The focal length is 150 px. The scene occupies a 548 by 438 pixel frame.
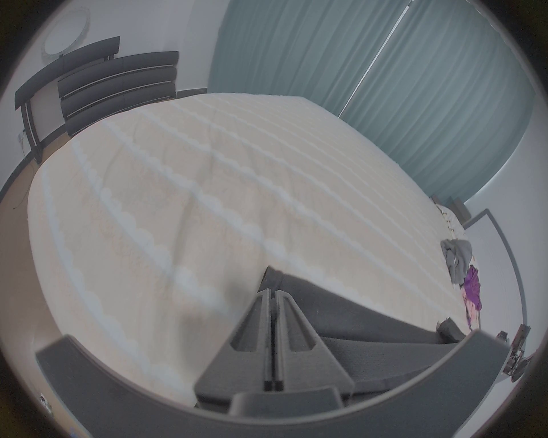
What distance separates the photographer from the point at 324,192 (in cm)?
24.7

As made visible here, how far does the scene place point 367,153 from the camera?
581 millimetres

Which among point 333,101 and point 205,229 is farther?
point 333,101

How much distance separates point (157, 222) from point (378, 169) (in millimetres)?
675

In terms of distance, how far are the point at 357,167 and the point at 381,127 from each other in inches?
45.46

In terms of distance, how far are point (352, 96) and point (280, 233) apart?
4.912 ft

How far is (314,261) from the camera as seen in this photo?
16.5 cm

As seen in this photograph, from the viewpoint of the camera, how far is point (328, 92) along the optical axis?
1024 millimetres

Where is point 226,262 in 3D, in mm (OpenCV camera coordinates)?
(-44, 40, 130)

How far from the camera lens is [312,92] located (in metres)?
1.090

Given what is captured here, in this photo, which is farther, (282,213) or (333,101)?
(333,101)

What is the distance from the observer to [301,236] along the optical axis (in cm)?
17.8

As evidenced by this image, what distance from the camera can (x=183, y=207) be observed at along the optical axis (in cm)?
14.1

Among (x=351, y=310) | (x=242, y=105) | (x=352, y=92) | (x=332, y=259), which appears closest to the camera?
(x=351, y=310)

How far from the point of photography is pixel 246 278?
129 millimetres

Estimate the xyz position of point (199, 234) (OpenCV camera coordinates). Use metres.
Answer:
(-0.072, 0.015, 0.134)

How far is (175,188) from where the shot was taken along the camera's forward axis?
0.150m

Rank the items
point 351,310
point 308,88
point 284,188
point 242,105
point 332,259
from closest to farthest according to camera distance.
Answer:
point 351,310
point 332,259
point 284,188
point 242,105
point 308,88

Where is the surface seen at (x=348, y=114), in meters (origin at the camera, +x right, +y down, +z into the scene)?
(0.677, -0.944, 1.069)

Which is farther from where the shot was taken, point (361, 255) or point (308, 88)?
point (308, 88)

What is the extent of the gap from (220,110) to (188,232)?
0.335 meters

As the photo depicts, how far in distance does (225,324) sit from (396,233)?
368mm

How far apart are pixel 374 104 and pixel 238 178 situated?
1.492m
